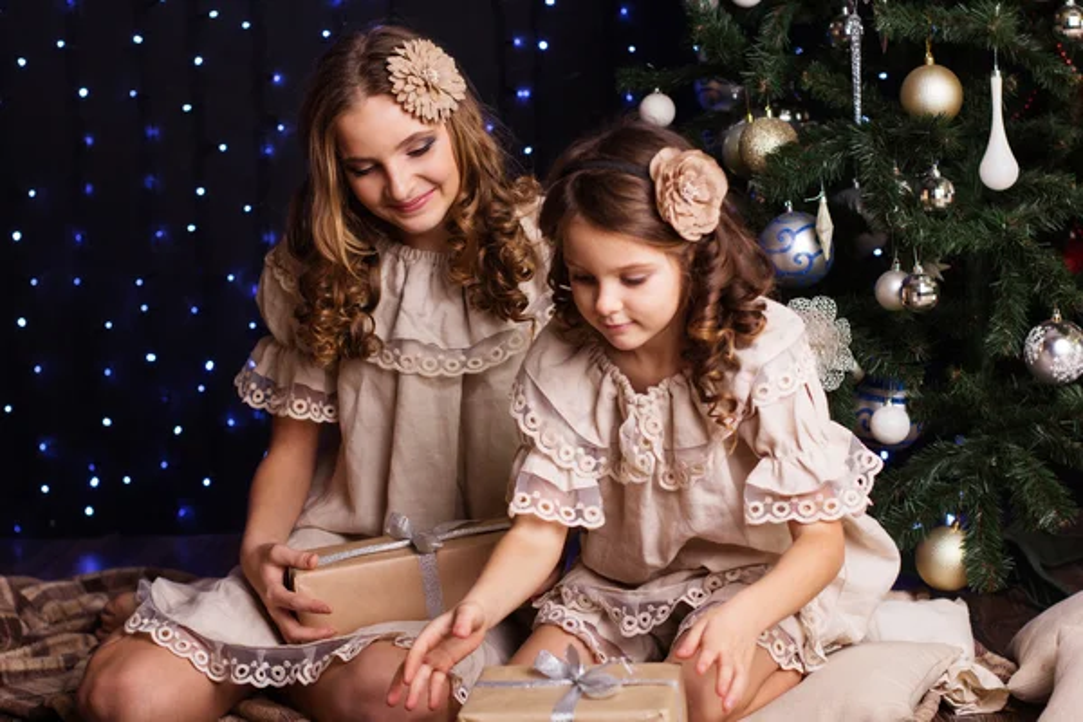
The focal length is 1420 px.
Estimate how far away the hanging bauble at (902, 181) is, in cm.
246.7
